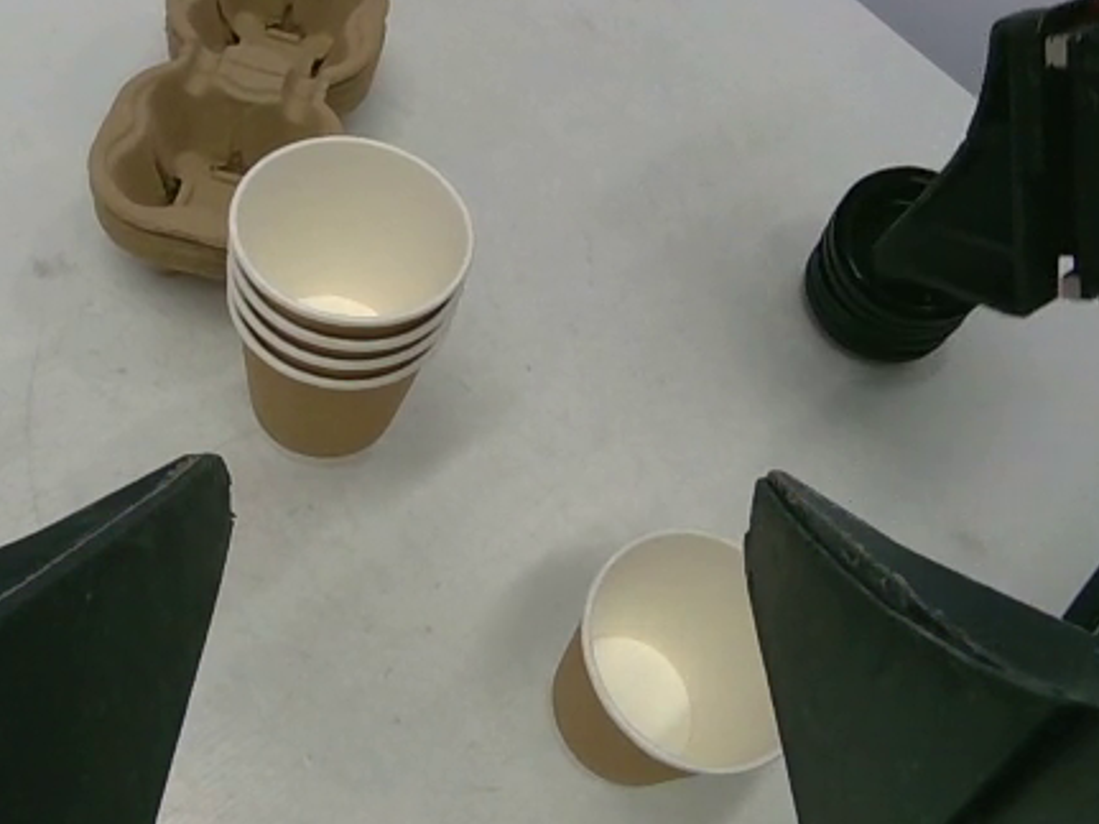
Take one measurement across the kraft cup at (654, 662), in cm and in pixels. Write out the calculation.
Real size ≈ 8.5 cm
Opposite edges: (631, 544), (677, 776)
Size in pixels = sqrt((677 - 631)^2 + (776 - 544)^2) = 237 px
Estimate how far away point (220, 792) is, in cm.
37.1
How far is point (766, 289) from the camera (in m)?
0.580
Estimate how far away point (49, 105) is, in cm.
52.5
